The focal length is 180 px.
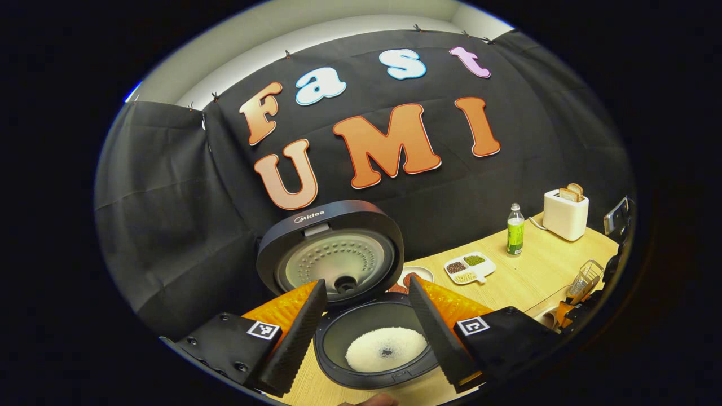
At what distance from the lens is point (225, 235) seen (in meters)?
0.689

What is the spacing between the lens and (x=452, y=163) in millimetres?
586

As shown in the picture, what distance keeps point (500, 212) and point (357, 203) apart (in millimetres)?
682

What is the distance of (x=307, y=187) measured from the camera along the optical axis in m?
0.718

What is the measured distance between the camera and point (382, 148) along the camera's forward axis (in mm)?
611

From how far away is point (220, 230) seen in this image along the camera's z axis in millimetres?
663

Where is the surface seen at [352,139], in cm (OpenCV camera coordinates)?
(-3.5, -27.4, 62.2)

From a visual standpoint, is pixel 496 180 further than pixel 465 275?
Yes

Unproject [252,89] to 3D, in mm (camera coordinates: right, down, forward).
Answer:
(-579, -700, 634)

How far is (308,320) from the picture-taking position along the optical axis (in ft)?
0.287

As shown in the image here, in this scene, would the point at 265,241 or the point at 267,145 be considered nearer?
the point at 265,241

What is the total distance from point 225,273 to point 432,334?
88.3cm

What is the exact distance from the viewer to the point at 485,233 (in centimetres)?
62.2

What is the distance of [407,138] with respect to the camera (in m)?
0.585

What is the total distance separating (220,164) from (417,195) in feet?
3.296

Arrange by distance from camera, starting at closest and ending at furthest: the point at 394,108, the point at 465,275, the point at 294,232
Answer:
1. the point at 294,232
2. the point at 465,275
3. the point at 394,108

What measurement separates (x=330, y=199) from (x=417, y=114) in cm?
49.9
